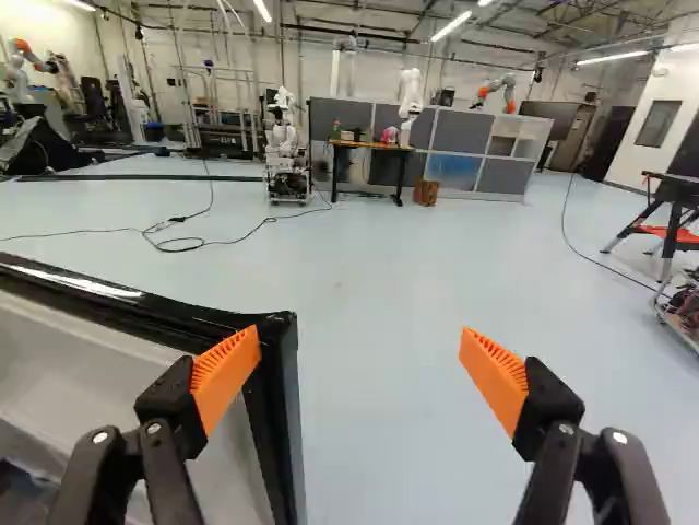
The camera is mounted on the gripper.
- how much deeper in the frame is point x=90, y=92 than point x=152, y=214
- ~288.5 cm
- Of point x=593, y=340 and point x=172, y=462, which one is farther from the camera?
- point x=593, y=340
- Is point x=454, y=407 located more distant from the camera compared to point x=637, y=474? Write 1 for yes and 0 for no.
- 1
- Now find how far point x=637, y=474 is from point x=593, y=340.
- ~192.6 cm
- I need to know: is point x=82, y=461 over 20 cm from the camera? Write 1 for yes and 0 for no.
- 0
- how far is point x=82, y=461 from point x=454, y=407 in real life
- ~116.8 cm
